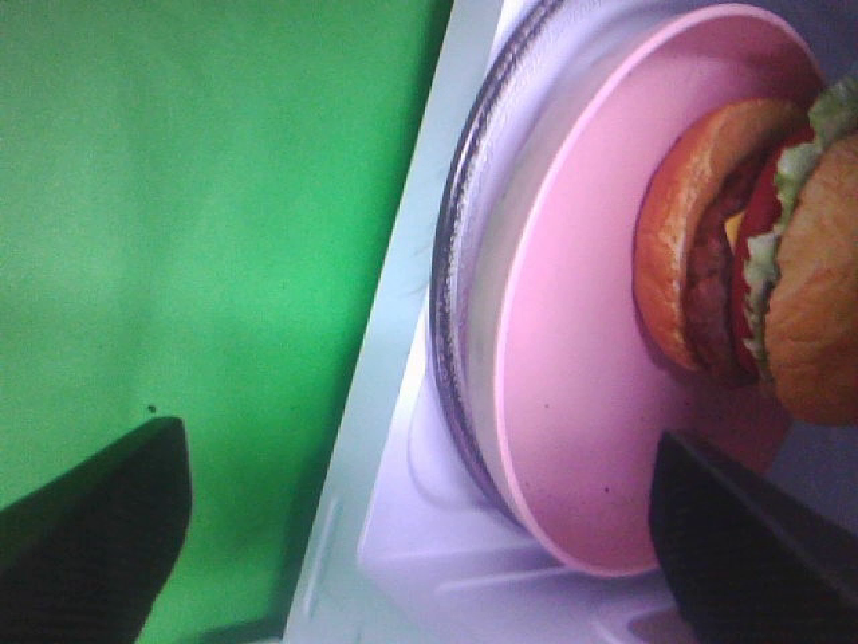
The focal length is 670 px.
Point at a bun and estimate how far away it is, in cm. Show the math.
Position in the image: (811, 321)
Endpoints: (811, 177), (811, 421)
Size in the image = 421 - 177 = 244 px
Actual size ≈ 7.7 cm
Distance from the camera = focal length × actual size / size in the image = 670 × 7.7 / 244 = 21.1 cm
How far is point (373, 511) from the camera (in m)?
0.207
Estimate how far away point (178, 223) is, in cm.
19.7
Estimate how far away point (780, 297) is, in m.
0.201
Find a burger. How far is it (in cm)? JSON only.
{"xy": [746, 235], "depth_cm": 21.0}
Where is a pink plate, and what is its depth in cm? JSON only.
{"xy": [573, 395], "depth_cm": 24.3}
